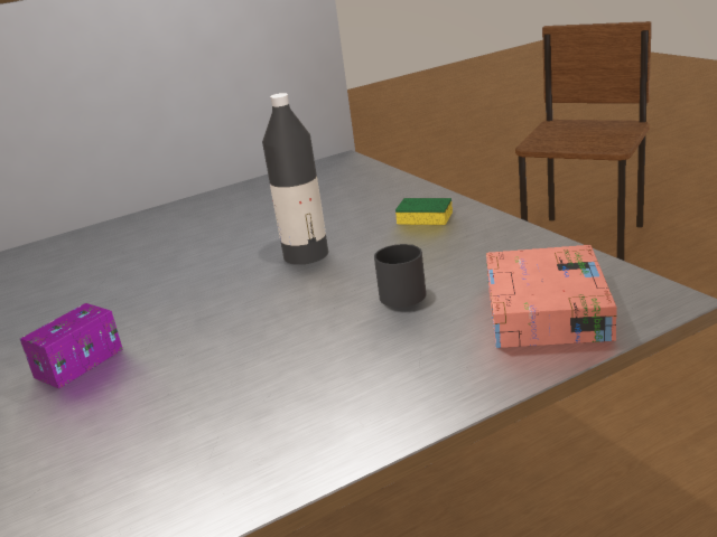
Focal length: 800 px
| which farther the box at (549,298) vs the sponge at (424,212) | The sponge. |
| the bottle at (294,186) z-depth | 4.7 ft. |
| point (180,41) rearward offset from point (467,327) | 2.0 ft. |
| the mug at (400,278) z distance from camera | 4.2 ft. |
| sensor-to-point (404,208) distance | 5.3 ft. |
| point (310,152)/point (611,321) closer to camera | Point (611,321). |
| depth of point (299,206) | 4.8 ft. |
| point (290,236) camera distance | 4.8 ft. |
